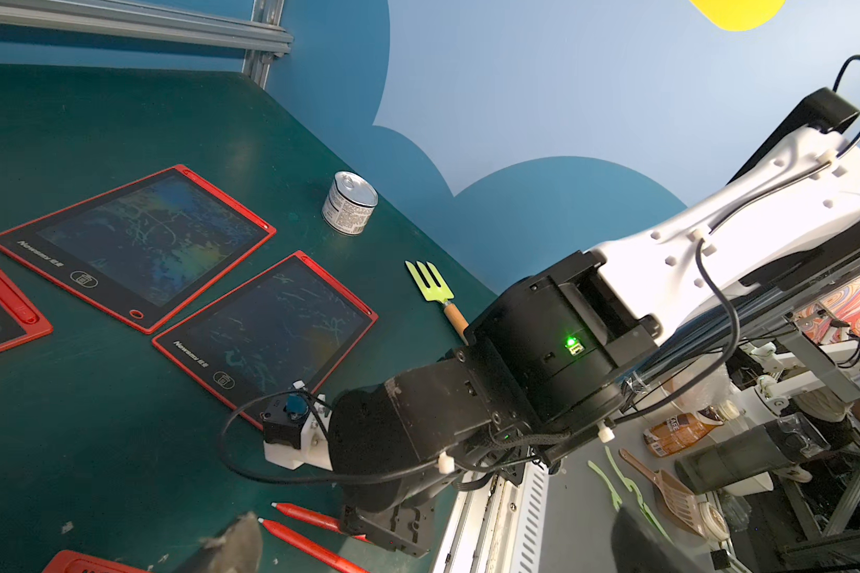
How far is the red stylus at <273, 527> from where the fingertips are?
(A) 26.8 centimetres
(B) 15.7 centimetres
(C) 45.7 centimetres
(D) 78.2 centimetres
=> A
Please report the distance between the fingertips and the tablet at <134, 248>.
(A) 42.7 centimetres
(B) 86.5 centimetres
=> A
